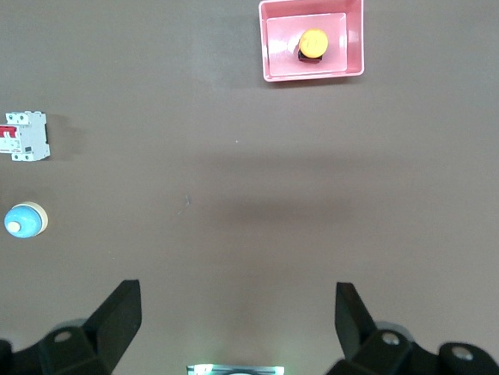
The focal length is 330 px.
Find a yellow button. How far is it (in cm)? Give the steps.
Pixel: (313, 43)
Edge pixels: (313, 28), (313, 58)
Size in pixels = 58 - 28 = 30 px
Real size ≈ 4.0 cm
Depth = focal length × real size / size in pixels = 330 × 4.0 / 30 = 44.0 cm
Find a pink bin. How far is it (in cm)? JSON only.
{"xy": [338, 14], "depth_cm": 51.8}
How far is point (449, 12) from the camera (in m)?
0.518
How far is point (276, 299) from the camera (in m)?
0.630
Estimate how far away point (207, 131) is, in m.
0.566
